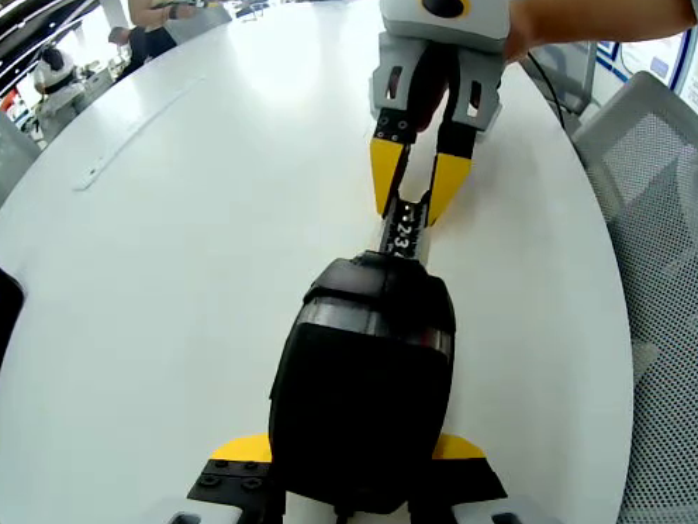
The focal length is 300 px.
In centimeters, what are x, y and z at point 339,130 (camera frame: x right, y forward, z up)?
(-1.0, 27.1, 12.9)

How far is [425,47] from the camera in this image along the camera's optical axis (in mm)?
153

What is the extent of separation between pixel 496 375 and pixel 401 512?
87mm

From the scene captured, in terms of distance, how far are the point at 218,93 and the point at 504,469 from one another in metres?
0.526

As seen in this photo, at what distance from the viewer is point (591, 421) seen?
114 mm

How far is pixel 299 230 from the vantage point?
200 millimetres

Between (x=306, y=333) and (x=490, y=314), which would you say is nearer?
(x=306, y=333)

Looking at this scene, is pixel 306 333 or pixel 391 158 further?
pixel 391 158

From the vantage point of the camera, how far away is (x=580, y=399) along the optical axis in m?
0.123

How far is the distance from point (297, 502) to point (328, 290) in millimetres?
114

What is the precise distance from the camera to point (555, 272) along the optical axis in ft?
0.567

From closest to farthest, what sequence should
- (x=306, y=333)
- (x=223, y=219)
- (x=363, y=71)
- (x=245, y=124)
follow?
(x=306, y=333) < (x=223, y=219) < (x=245, y=124) < (x=363, y=71)

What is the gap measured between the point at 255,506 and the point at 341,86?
15.97 inches

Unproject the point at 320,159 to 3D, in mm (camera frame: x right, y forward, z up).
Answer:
(-25, 244, 87)

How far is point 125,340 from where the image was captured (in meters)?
0.158

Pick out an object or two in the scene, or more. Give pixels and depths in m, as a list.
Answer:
- blade (401, 230): 0.183 m

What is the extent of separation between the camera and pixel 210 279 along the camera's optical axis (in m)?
0.181

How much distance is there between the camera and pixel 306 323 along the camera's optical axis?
6.4cm
